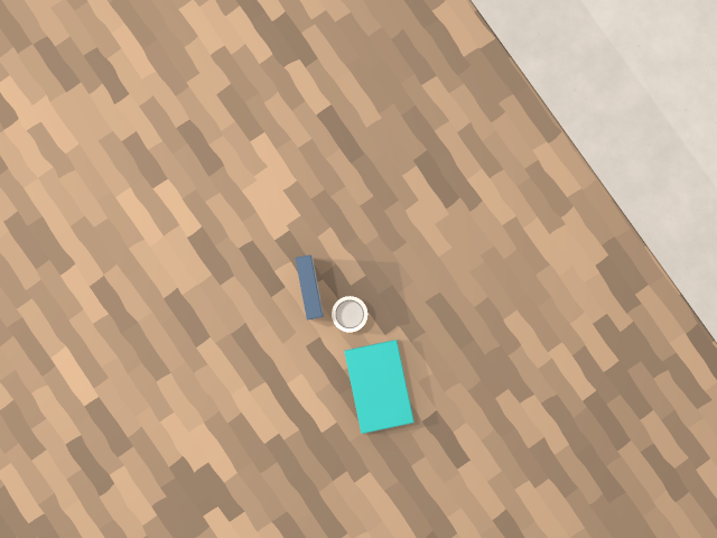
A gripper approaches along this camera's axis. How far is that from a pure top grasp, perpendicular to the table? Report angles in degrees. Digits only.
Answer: 4
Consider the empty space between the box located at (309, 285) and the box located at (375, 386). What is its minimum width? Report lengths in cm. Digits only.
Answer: 3
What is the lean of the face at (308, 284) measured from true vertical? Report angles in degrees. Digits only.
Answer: 89
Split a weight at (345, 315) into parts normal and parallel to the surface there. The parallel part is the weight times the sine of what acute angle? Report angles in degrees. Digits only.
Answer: 0
